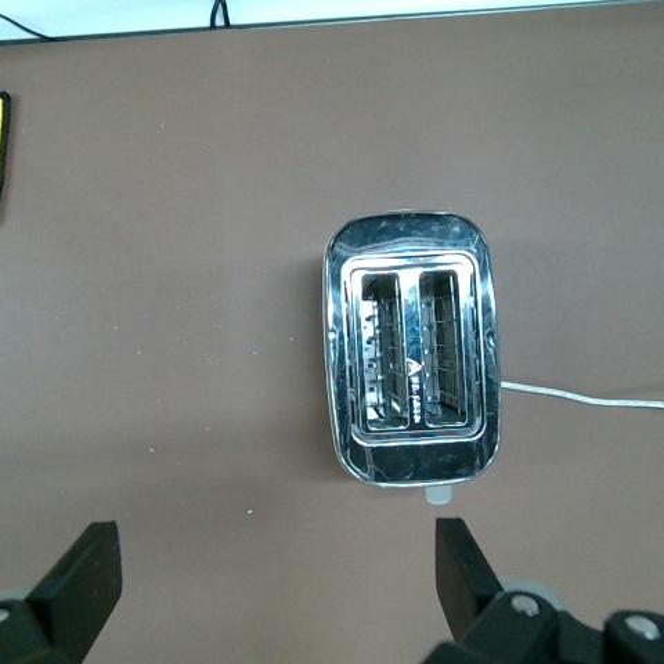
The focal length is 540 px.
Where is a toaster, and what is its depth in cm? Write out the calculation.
Pixel: (412, 358)
Opposite edges: (404, 211), (418, 486)
Apparent span = √((418 - 404)² + (486 - 211)²) = 275 px
True span ≈ 24.3 cm
Distance = focal length · true span / apparent span = 540 · 24.3 / 275 = 47.7 cm
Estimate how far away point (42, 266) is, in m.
0.66
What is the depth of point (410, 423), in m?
0.48
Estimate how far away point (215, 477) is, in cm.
65.7
